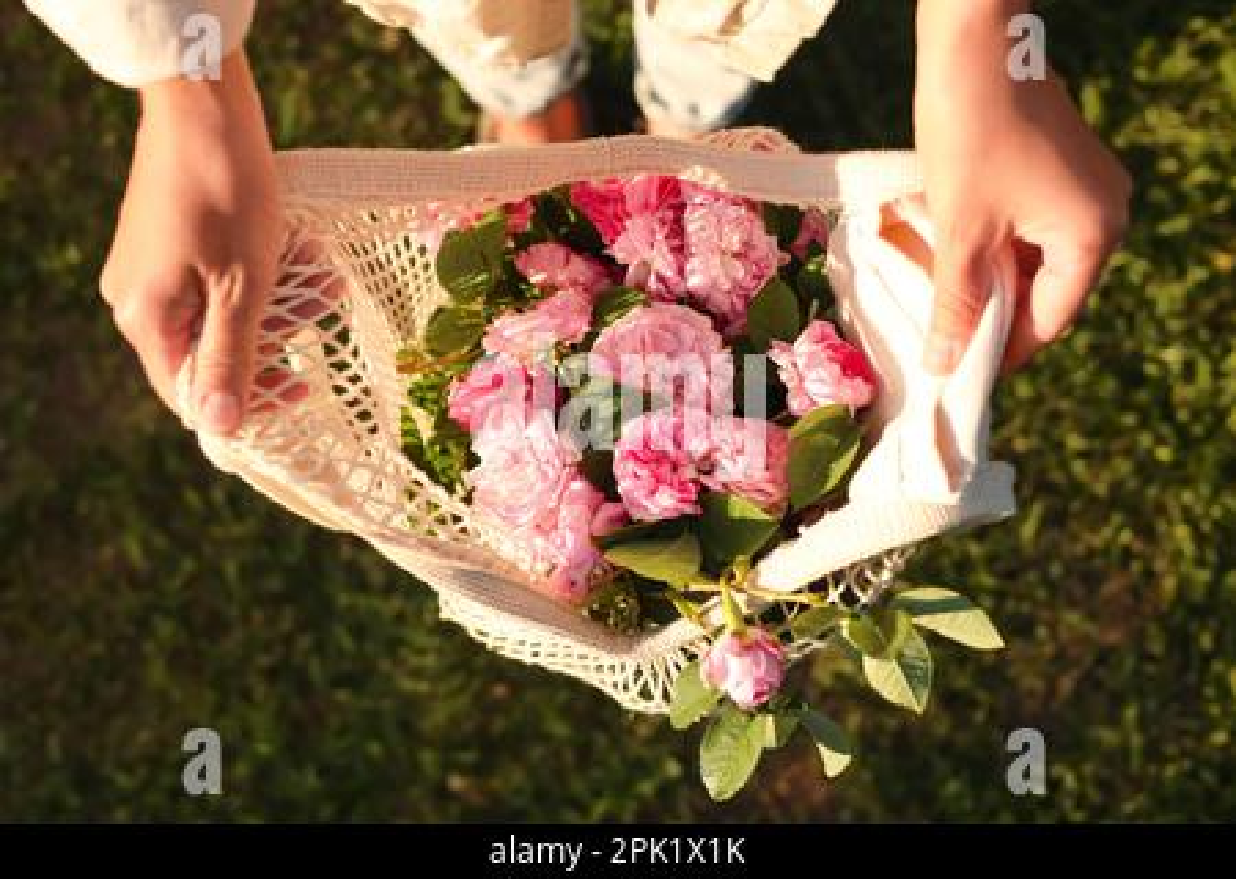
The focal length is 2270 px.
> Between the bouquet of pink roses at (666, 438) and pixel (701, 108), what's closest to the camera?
The bouquet of pink roses at (666, 438)
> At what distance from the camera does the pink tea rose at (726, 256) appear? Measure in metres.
0.979 m
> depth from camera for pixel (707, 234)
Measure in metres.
0.978 m
